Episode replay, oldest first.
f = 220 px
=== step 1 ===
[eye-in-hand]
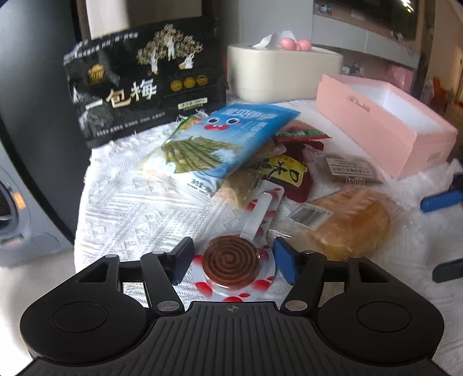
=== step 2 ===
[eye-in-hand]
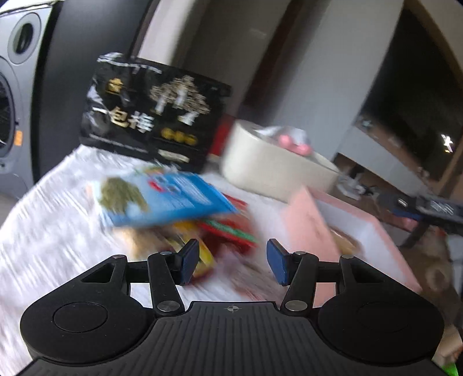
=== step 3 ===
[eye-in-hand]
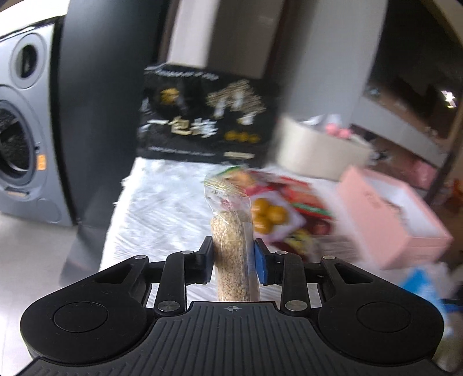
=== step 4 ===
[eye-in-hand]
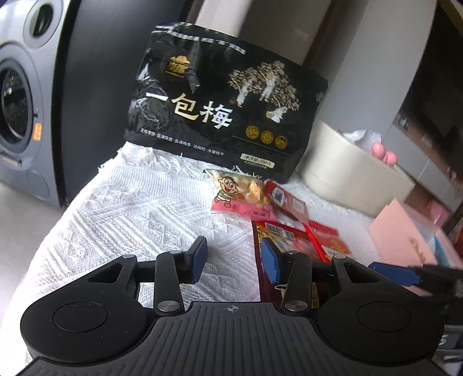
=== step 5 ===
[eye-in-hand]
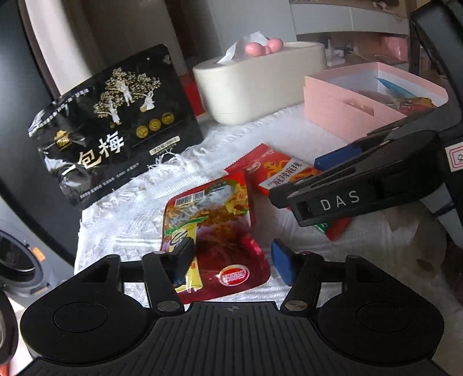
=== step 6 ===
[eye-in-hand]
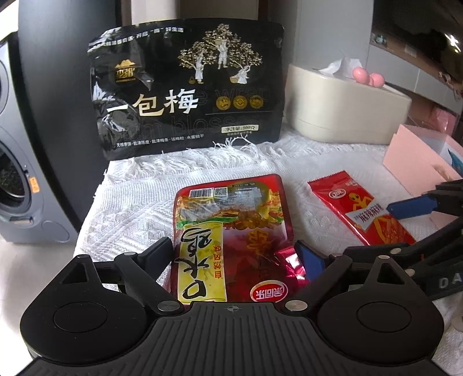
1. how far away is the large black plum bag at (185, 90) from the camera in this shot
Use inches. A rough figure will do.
9
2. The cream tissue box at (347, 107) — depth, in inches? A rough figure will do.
10
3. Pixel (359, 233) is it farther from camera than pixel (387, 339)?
yes
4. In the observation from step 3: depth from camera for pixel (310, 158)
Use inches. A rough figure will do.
16
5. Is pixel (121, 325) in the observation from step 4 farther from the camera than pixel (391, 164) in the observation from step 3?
no
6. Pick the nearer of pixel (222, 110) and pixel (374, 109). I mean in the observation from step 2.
pixel (222, 110)
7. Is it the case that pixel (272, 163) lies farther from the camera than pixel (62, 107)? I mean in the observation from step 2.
no
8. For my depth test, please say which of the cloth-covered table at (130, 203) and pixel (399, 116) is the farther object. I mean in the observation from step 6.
pixel (399, 116)
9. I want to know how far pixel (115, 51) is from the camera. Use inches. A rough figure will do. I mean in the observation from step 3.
17
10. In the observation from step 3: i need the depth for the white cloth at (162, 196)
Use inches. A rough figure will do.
11
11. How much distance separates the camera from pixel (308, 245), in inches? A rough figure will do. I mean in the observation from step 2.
10
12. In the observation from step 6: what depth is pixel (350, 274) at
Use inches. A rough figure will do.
3
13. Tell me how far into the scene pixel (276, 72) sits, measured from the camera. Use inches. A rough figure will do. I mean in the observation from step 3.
45
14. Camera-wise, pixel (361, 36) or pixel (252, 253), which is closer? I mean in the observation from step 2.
pixel (252, 253)
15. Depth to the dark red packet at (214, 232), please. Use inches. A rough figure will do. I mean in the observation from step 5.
6
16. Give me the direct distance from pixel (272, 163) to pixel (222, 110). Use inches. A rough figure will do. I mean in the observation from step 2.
5
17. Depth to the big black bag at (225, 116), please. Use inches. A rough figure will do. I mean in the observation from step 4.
10
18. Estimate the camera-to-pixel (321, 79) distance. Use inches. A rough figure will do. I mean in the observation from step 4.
10
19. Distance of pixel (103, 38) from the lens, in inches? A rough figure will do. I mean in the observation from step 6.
7
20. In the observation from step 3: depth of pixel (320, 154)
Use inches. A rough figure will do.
16
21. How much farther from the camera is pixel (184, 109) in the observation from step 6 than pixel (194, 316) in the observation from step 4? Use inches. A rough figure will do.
7
